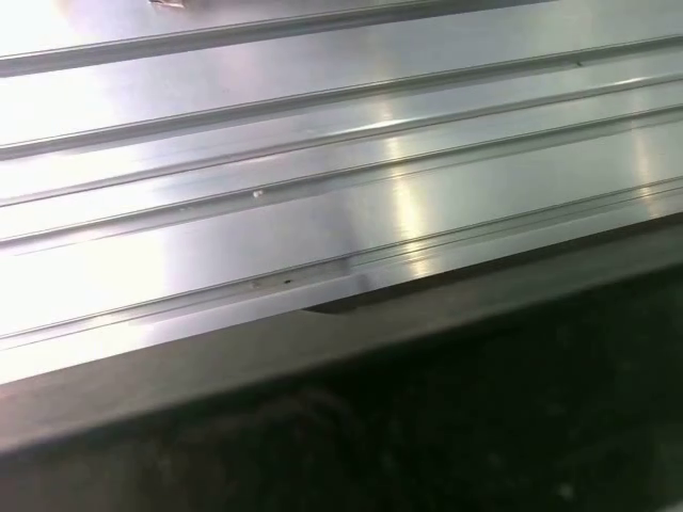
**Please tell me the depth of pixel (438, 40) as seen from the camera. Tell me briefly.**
In camera coordinates, pixel (438, 40) has a depth of 21.6 cm.

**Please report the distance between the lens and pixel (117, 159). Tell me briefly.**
The range from the camera to pixel (117, 159) is 18.8 cm.

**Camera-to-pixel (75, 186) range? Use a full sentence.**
Seen from the camera, pixel (75, 186) lies at a depth of 18.4 cm.

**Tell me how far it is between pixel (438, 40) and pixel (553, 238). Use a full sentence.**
Measured in 3D, the distance from pixel (438, 40) to pixel (553, 238) is 12.0 cm.

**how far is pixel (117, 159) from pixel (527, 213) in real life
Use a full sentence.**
Pixel (117, 159) lies at a distance from pixel (527, 213) of about 20.3 cm.

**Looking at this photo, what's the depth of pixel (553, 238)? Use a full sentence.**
From the look of it, pixel (553, 238) is 22.3 cm from the camera.

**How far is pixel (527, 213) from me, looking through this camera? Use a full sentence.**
Seen from the camera, pixel (527, 213) lies at a depth of 22.2 cm.

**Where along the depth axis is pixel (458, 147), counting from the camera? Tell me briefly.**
The image puts pixel (458, 147) at a depth of 21.5 cm.

